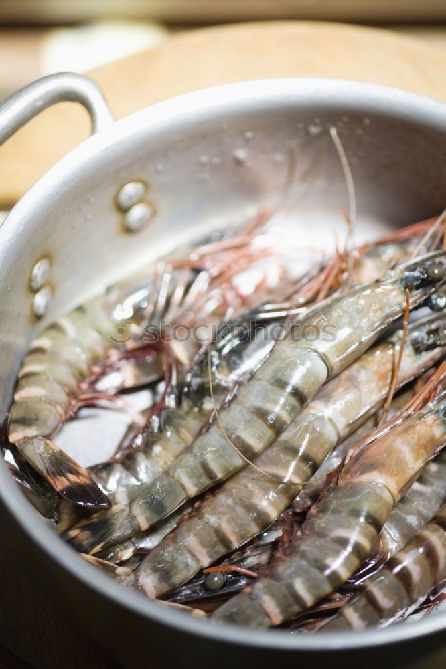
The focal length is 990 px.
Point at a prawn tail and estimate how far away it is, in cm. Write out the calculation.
Pixel: (62, 472)
Endpoints: (23, 439), (104, 508)
Apparent span = sqrt((104 - 23)^2 + (508 - 439)^2) = 106 px
Real span ≈ 3.6 cm
Depth = focal length * real span / apparent span = 990 * 3.6 / 106 = 33.6 cm
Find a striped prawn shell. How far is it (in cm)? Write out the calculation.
Pixel: (280, 464)
Endpoints: (146, 593), (430, 320)
Apparent span = sqrt((430 - 146)^2 + (593 - 320)^2) = 394 px
Real span ≈ 13.5 cm
Depth = focal length * real span / apparent span = 990 * 13.5 / 394 = 33.9 cm
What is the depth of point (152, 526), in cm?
34.4
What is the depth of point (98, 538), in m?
0.34
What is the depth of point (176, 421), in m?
0.37
